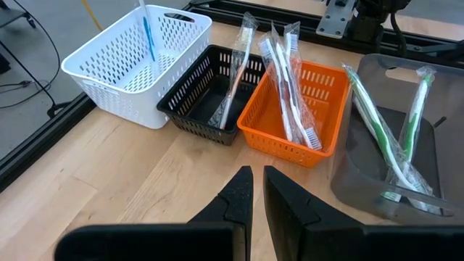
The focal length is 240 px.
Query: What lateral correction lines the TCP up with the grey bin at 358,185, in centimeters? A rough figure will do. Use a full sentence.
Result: The side-to-side move that centers the gripper on the grey bin at 358,185 is 11 cm to the right.
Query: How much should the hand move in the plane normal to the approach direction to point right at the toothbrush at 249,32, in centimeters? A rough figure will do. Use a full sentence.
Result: To line the gripper up with the toothbrush at 249,32 in its own frame, it should move 1 cm to the right and 8 cm up.
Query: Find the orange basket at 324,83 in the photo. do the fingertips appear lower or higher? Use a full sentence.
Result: The fingertips are lower in the photo.
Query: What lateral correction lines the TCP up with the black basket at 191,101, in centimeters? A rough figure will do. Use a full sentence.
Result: The side-to-side move that centers the gripper on the black basket at 191,101 is 8 cm to the left.
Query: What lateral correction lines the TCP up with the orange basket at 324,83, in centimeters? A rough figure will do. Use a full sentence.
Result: The side-to-side move that centers the gripper on the orange basket at 324,83 is 12 cm to the right.
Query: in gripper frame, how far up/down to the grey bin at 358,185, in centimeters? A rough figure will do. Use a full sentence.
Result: The up/down offset of the grey bin at 358,185 from the tool axis, in gripper coordinates, is 7 cm down.
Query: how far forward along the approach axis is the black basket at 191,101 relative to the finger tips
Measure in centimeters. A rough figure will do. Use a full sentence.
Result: The black basket at 191,101 lies ahead of the gripper tips, along the gripper axis, by 26 cm.
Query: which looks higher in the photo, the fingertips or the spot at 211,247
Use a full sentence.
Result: The fingertips are higher in the photo.
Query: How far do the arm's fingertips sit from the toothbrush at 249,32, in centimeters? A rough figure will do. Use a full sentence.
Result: Distance from the claw tips to the toothbrush at 249,32 is estimated at 30 cm.
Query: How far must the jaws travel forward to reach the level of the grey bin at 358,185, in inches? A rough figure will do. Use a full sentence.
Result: Along the tool axis, the grey bin at 358,185 sits beyond the tool tip by 4 in.
